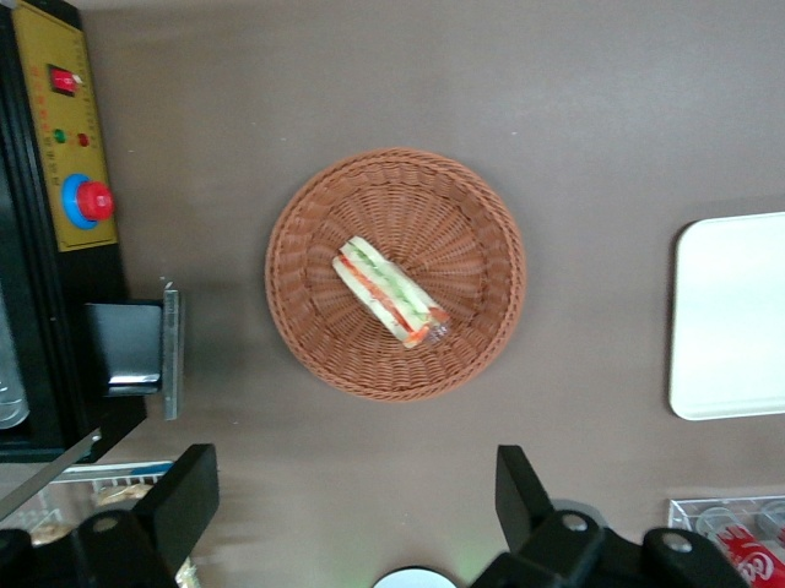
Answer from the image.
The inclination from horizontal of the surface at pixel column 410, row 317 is 37 deg.
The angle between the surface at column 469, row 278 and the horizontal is 2 deg.
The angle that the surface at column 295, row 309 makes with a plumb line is 33 deg.
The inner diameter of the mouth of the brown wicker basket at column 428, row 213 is 0.274 metres.
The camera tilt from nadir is 14 deg.
